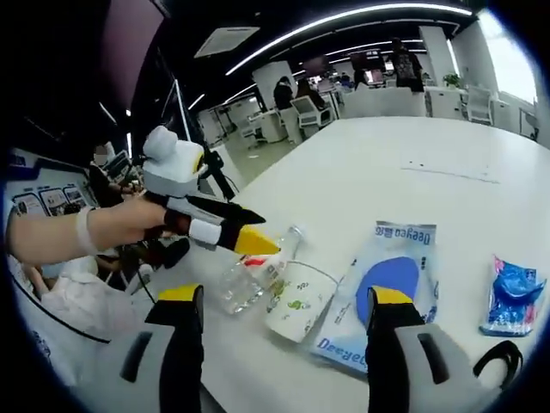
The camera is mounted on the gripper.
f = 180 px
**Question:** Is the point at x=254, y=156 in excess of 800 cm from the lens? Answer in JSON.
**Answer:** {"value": false}

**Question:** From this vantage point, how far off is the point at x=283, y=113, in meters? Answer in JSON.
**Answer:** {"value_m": 3.160}

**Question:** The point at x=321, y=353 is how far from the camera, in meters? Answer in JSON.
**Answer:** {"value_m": 0.133}

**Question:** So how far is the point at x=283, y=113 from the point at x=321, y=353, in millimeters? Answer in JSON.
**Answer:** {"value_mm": 3626}

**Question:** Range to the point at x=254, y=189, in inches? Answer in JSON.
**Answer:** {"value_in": 21.7}

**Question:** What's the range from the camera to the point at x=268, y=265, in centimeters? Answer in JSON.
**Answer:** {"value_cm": 23.2}

